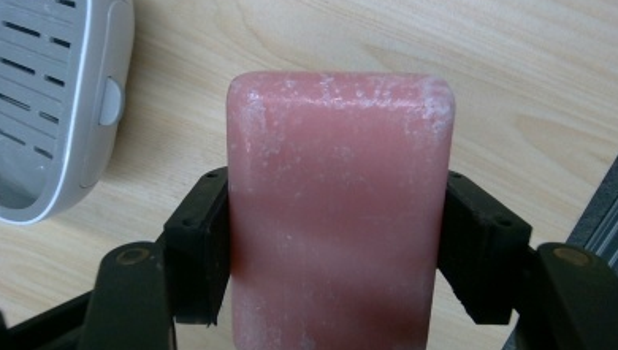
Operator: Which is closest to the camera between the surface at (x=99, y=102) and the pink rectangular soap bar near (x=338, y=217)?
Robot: The pink rectangular soap bar near (x=338, y=217) is closer.
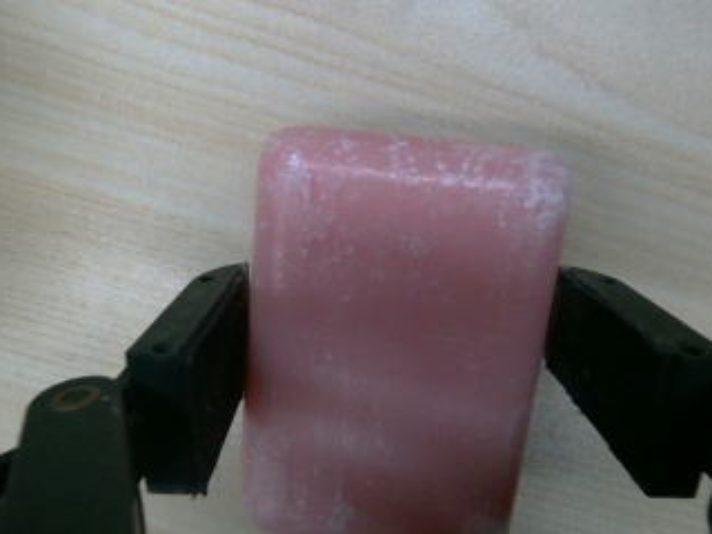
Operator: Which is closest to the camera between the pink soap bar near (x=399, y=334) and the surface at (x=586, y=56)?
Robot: The pink soap bar near (x=399, y=334) is closer.
